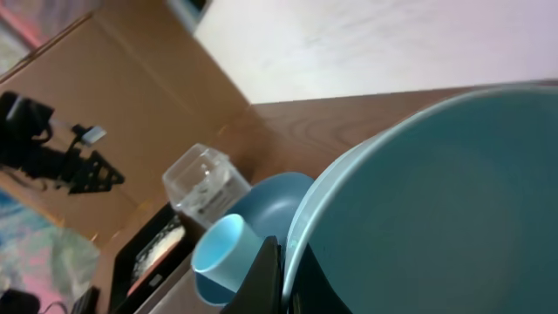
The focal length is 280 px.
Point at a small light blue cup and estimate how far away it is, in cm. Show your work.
Location: (229, 267)
Opposite edges: (210, 279), (243, 219)
Apparent span = √((243 - 210)² + (279 - 219)²) = 68 px
Physical span ≈ 7.2 cm
Distance = focal length · physical span / apparent span = 280 · 7.2 / 68 = 29.6 cm
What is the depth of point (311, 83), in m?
0.702
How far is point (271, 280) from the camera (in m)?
0.068
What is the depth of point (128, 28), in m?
1.003
